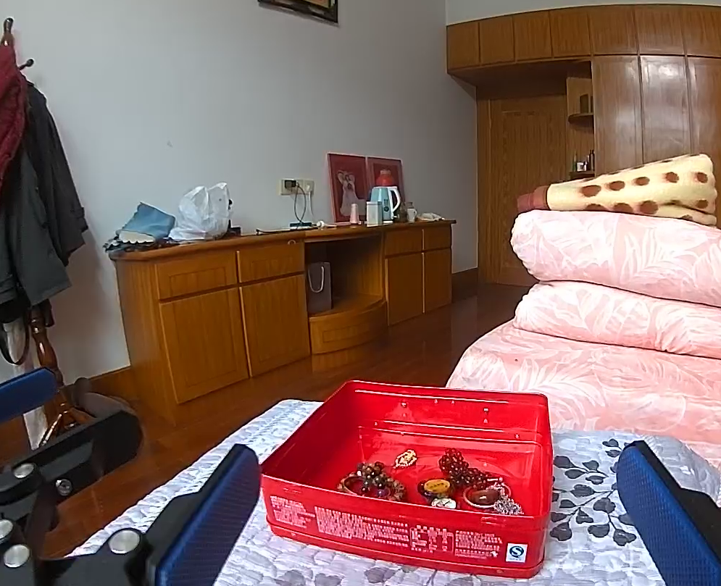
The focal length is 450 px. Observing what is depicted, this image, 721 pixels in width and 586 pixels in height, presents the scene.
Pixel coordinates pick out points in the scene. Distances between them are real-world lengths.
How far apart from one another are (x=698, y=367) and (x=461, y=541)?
804 mm

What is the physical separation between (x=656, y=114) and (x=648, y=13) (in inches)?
35.60

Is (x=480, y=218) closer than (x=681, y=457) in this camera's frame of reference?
No

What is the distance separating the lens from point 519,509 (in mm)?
361

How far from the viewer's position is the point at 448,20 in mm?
3664

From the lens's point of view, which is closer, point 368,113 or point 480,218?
point 368,113

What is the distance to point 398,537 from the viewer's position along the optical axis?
0.31 m

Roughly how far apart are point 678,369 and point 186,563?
1.00 metres

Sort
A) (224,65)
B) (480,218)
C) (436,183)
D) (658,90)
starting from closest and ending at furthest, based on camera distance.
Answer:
1. (224,65)
2. (658,90)
3. (436,183)
4. (480,218)

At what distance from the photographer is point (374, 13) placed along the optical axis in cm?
294.2

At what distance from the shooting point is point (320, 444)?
0.47 meters

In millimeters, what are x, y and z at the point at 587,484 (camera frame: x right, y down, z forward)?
(230, 199, 387)

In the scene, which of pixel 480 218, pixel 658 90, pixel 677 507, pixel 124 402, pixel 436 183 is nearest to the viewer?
pixel 677 507

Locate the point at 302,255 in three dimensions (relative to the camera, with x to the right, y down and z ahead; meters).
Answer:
(-0.276, -0.178, 2.096)

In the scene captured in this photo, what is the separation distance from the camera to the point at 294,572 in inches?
12.37

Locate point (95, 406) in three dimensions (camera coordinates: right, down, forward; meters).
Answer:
(-1.062, 0.415, 1.488)

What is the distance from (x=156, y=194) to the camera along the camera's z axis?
1961 mm

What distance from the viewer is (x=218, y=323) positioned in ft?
5.82

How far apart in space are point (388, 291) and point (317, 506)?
2.31 m

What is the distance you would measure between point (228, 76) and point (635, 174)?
207.9 cm

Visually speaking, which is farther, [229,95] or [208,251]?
[229,95]

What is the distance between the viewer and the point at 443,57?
369.2 cm

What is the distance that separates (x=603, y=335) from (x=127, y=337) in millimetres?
1908
